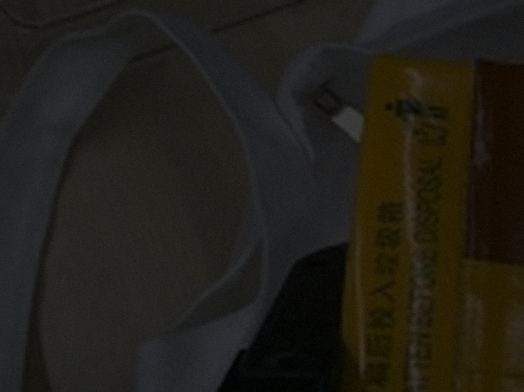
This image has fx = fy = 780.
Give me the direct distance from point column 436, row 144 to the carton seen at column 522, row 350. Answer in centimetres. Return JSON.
{"result_cm": 2.4}
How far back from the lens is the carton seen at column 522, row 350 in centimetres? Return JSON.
{"result_cm": 7.3}
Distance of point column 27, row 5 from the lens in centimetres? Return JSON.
{"result_cm": 27.0}
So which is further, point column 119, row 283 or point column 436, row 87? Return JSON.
{"result": "point column 119, row 283"}
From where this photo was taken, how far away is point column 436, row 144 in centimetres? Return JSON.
{"result_cm": 8.3}
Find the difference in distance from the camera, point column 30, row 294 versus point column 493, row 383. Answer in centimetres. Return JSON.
{"result_cm": 21.3}
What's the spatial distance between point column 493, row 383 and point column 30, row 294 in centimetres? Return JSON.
{"result_cm": 23.5}
